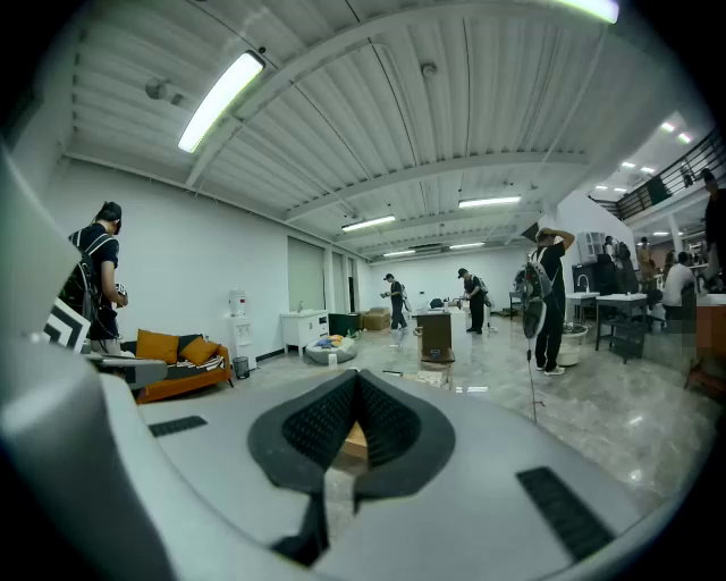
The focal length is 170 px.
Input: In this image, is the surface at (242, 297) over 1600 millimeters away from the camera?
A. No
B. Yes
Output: B. Yes
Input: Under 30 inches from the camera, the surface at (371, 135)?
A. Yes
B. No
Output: B. No
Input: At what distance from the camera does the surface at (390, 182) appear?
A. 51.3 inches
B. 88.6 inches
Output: B. 88.6 inches
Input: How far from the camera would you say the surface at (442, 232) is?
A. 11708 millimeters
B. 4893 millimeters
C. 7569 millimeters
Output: B. 4893 millimeters
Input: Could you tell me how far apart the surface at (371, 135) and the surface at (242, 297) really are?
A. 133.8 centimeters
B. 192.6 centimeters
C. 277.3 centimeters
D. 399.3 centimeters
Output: C. 277.3 centimeters
